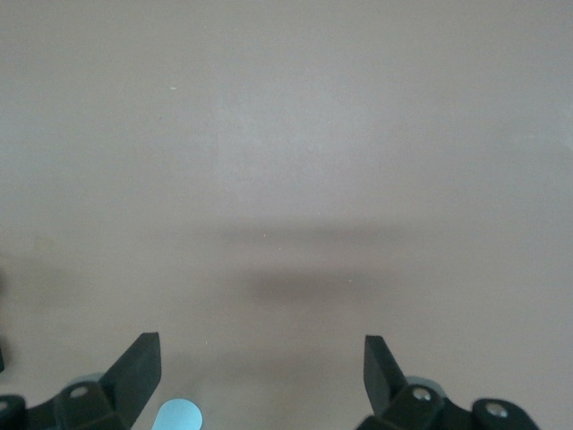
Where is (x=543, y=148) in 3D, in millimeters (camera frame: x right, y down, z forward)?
(392, -105, 528)

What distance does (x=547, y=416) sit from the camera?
1.897 ft

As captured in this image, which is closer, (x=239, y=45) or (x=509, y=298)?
(x=239, y=45)

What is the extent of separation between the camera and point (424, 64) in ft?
1.69

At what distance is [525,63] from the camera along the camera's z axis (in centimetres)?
51.3

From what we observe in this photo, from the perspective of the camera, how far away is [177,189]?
0.54 meters

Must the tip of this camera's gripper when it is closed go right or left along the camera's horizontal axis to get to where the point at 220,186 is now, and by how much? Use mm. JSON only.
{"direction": "left", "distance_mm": 94}

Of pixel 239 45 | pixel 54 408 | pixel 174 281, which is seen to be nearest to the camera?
pixel 54 408

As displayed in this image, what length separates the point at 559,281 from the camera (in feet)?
1.81

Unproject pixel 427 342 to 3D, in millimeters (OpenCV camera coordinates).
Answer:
(228, 207, 565)

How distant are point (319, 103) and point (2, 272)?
572 mm

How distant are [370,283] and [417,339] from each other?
0.411ft

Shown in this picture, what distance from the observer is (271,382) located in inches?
22.62

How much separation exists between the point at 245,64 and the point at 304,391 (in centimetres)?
53.2

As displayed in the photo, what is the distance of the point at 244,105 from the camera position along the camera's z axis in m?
0.52

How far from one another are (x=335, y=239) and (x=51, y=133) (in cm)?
46.8

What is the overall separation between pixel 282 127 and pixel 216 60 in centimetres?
14.0

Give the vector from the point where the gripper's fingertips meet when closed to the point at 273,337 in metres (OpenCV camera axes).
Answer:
(-0.014, 0.138, 0.401)

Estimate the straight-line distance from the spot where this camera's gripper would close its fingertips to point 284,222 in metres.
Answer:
0.38

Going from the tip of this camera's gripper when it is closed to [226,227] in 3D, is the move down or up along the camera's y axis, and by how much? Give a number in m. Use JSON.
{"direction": "up", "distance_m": 0.042}

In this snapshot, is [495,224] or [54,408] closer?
[54,408]

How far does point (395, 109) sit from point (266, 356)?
44.1 cm

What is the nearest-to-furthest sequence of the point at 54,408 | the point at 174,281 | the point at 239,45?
the point at 54,408 < the point at 239,45 < the point at 174,281

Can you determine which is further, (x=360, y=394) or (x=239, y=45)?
(x=360, y=394)

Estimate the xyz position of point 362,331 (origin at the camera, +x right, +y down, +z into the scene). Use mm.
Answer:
(119, 187, 563)

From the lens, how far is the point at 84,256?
1.805ft

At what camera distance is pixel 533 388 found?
1.879 feet
